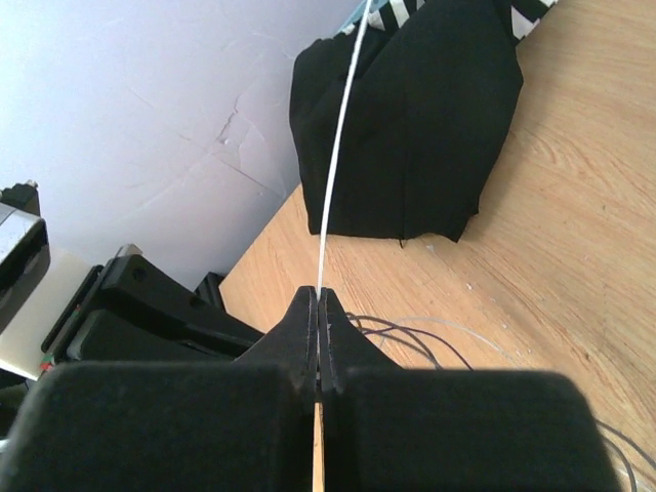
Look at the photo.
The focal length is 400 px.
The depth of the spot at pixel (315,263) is 22.4 inches.
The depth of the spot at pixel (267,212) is 29.6 inches.
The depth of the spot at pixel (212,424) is 1.2 inches.
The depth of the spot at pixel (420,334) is 16.2 inches.
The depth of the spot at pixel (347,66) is 18.1 inches.
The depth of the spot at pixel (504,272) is 14.8 inches.
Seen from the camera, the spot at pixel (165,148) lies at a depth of 24.1 inches.
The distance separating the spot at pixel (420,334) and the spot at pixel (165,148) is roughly 18.4 inches.
